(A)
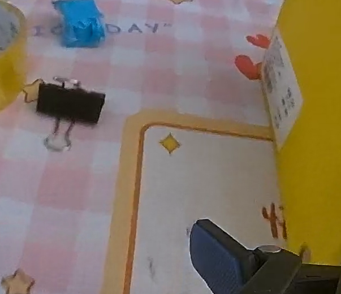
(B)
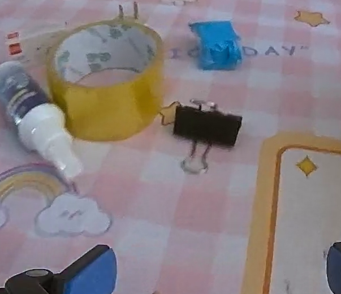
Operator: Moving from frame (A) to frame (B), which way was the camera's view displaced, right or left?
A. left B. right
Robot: A
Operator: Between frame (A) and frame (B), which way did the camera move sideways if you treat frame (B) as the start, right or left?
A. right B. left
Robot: A
